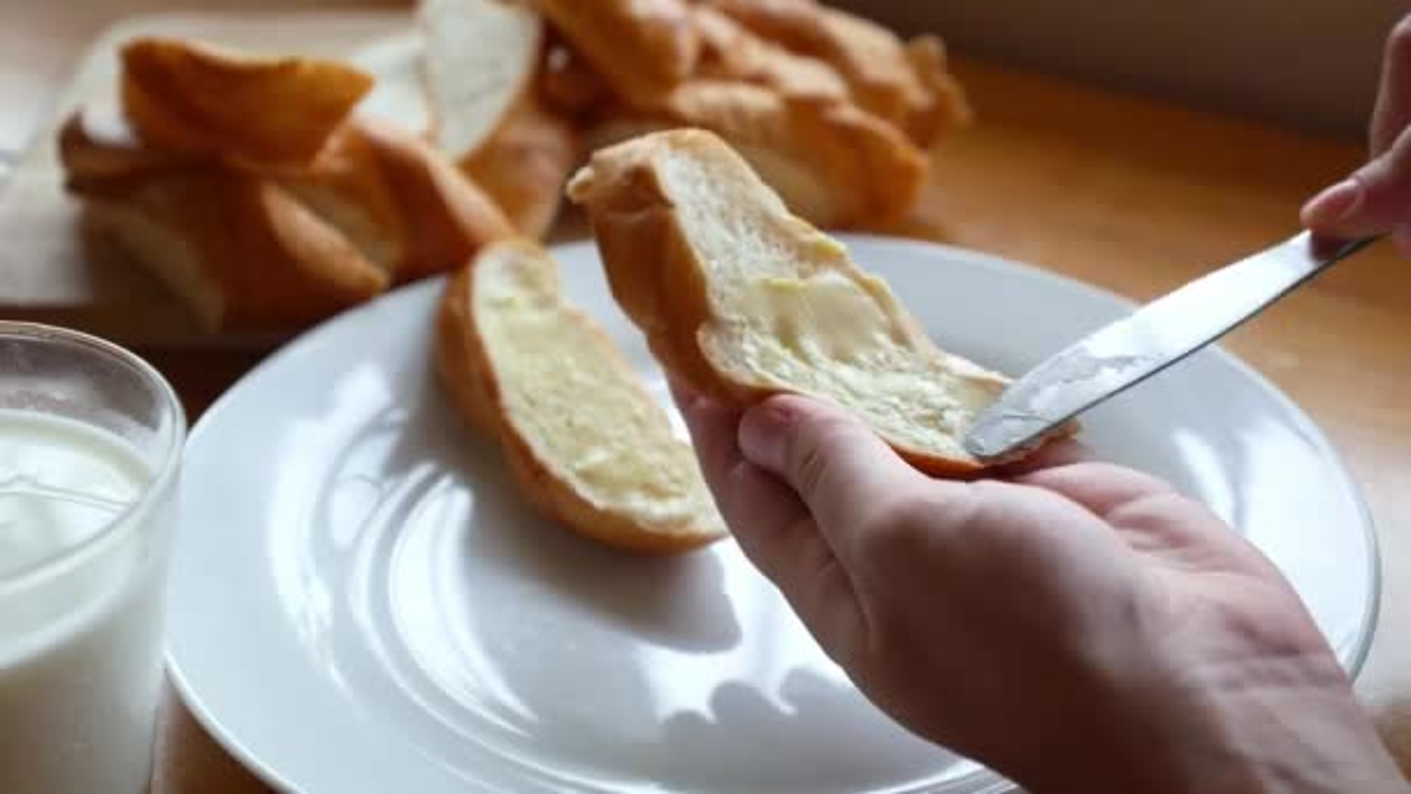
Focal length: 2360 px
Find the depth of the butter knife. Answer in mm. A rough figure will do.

Close to 564mm.

